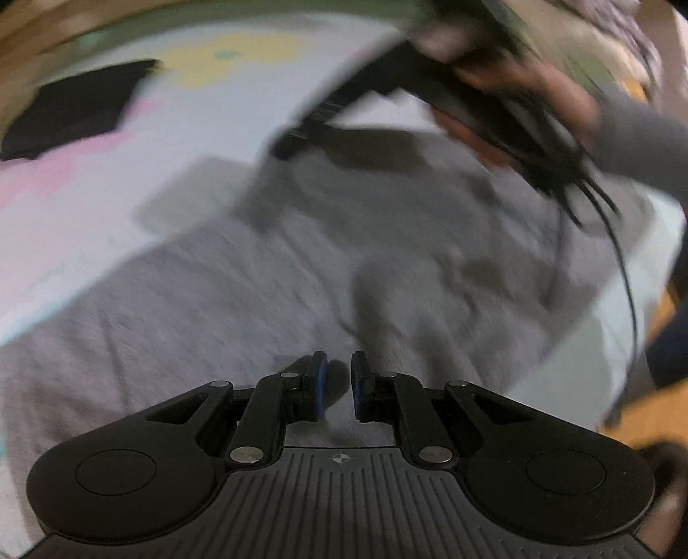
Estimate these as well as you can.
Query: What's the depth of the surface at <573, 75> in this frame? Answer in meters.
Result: Depth: 0.424m.
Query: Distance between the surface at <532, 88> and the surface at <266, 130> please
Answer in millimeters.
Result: 252mm or so.
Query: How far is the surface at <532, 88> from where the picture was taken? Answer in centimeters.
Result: 13.2cm or so.
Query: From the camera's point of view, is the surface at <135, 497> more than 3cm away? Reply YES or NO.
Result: YES.
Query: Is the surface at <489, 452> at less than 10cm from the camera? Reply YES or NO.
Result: YES.
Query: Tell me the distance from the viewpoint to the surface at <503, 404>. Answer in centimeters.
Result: 8.1cm from the camera.
